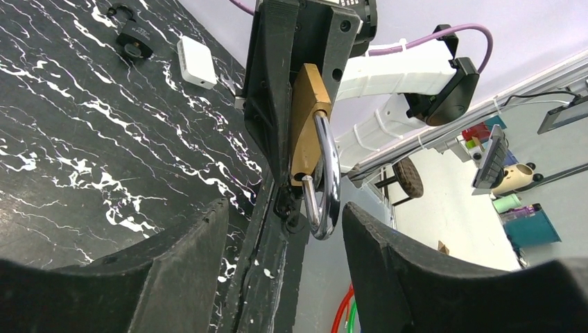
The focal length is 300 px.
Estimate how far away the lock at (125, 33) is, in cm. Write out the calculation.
Physical size ≈ 4.9 cm
Endpoints: (116, 38), (140, 25)
Size in the image = √((140 - 116)² + (38 - 25)²) = 27 px
Distance from the camera = focal length × physical size / size in the image = 300 × 4.9 / 27 = 54.4 cm
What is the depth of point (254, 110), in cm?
24.2
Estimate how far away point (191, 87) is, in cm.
61.0
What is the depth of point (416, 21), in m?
0.69
